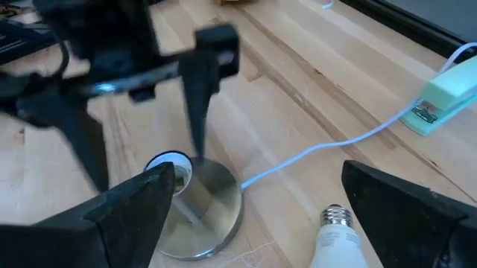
To be in line with the bulb near x=338, y=253, the fingertips should slide 2.5 inches right.
Aiming the end effector at the bulb near x=338, y=253 requires, in the camera image, a move down.
Counting only the direction the gripper points, the bulb near x=338, y=253 is ahead of the jaw tips by 1.4 inches.
